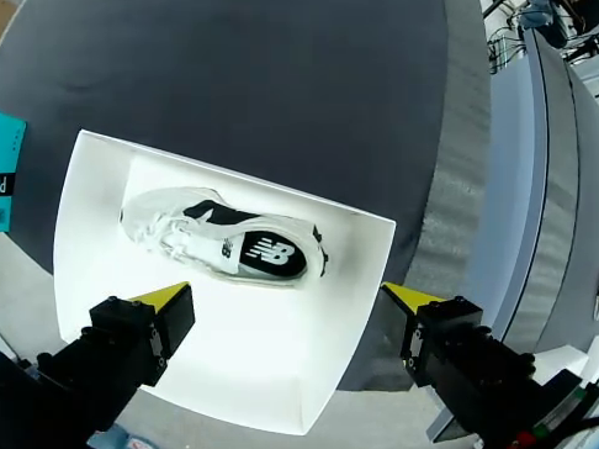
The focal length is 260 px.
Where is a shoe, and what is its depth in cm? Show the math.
Position in the image: (184, 222)
Edge pixels: (213, 270), (233, 209)
Size in the image = sqrt((233 - 213)^2 + (270 - 209)^2) = 64 px
Real size ≈ 7.7 cm
Depth = focal length * real size / size in the image = 260 * 7.7 / 64 = 31.3 cm
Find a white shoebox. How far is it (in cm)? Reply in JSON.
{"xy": [260, 362], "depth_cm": 36.2}
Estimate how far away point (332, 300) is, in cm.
35.7
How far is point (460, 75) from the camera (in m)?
0.394
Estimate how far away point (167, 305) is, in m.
0.083
